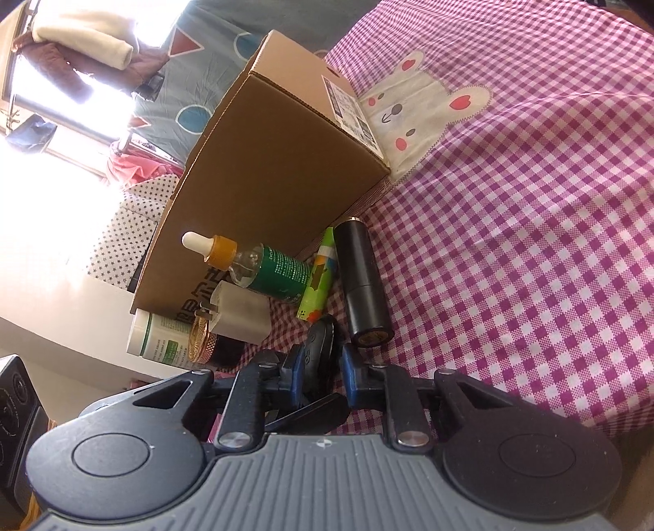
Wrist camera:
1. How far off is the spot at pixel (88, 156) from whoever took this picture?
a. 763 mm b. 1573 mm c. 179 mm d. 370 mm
b
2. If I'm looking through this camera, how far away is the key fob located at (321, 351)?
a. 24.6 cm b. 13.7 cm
b
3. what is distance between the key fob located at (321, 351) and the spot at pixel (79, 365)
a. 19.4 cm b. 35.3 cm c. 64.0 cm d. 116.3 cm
d
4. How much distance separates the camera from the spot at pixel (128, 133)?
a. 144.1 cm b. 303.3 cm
a
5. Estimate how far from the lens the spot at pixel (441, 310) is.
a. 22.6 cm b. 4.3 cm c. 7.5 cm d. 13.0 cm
d
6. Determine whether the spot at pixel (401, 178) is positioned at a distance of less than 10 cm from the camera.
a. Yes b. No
b
